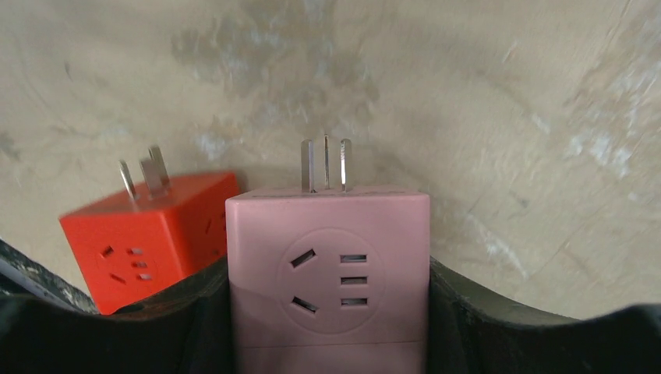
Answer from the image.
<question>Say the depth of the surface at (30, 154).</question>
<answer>approx. 9.1in</answer>
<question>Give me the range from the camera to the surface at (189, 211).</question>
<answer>approx. 5.7in</answer>
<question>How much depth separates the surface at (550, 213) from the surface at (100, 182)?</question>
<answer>approx. 2.3in</answer>
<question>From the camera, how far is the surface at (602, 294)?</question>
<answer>approx. 6.4in</answer>
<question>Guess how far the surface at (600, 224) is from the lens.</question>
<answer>approx. 6.3in</answer>
